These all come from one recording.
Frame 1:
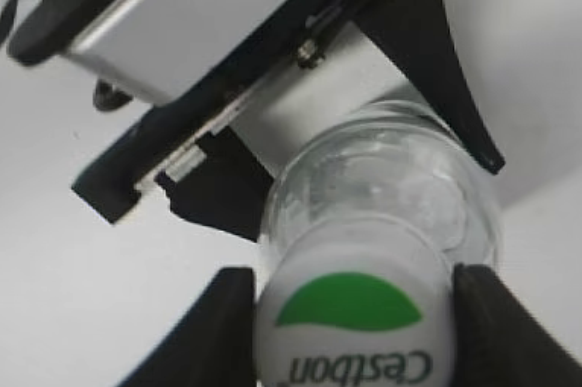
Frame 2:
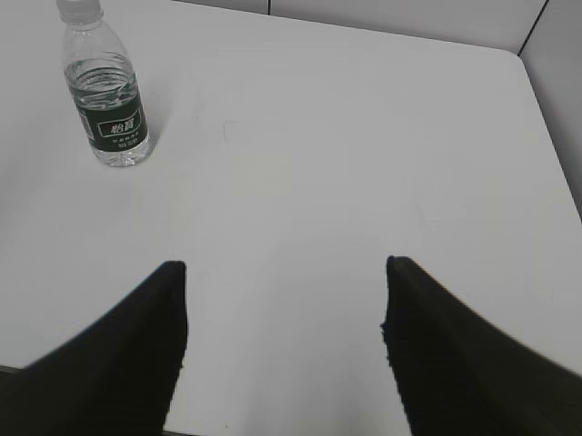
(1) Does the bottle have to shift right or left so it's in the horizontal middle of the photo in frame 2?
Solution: right
